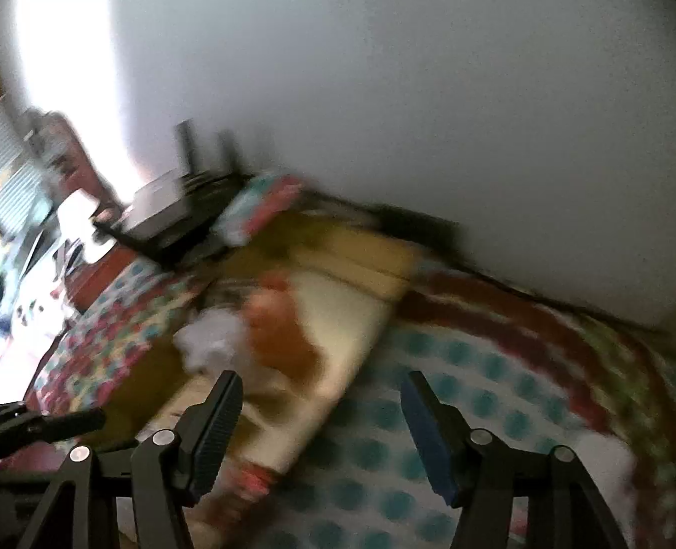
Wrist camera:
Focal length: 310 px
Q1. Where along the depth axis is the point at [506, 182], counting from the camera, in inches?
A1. 9.1 in from the camera.

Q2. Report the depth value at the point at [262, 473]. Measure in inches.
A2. Depth: 6.6 in.

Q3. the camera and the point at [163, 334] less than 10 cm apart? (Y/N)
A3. N.

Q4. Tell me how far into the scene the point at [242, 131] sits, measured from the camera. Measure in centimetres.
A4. Roughly 36.8 cm from the viewpoint.

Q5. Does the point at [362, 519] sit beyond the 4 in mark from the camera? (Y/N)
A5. Y.

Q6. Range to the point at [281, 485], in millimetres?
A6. I'd estimate 185 mm.

